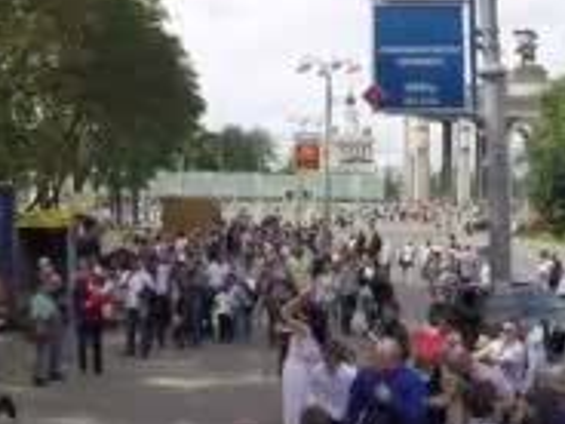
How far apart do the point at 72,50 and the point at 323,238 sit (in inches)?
373

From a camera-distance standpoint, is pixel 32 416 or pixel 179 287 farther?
pixel 179 287

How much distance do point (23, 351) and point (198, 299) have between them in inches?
141

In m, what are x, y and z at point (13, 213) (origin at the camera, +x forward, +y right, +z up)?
(25.20, -4.93, -0.03)

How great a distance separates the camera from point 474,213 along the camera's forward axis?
78.3 m

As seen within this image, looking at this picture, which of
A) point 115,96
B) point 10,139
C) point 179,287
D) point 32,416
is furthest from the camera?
point 115,96

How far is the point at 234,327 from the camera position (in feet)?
90.4

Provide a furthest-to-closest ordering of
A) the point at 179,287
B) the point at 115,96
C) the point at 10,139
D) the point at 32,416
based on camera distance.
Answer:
the point at 115,96 → the point at 10,139 → the point at 179,287 → the point at 32,416

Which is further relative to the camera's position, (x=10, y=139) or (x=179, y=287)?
(x=10, y=139)

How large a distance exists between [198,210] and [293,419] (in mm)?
45334

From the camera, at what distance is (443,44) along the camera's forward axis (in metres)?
22.4

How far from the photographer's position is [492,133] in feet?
59.7

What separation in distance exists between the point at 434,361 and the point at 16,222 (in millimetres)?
15554

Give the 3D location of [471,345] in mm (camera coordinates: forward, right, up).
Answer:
(15141, 2023, -1442)

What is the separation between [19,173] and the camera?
140ft

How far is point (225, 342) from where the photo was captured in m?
27.2

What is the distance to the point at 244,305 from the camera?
2754 cm

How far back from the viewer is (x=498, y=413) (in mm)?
8948

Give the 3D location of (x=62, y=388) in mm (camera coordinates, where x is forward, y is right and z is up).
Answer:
(20133, -3218, -2586)

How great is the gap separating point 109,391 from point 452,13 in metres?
8.15

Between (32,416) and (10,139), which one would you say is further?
(10,139)

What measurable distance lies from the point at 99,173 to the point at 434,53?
2080 inches

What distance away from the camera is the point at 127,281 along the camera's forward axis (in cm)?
2496
